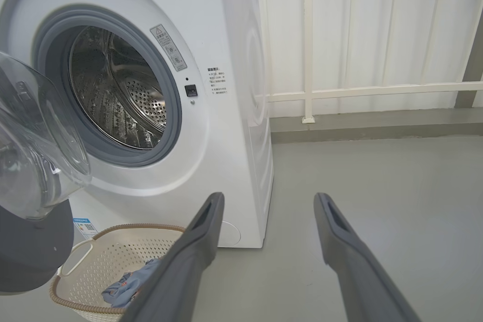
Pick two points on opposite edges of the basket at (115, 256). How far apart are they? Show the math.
Actual span ≈ 22.8 cm
Endpoints: (75, 311), (139, 224)
Span in the image = √((139 − 75)² + (311 − 224)²) = 108 px
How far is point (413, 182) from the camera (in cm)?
82.8
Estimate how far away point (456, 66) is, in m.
1.078
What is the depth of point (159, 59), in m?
0.418
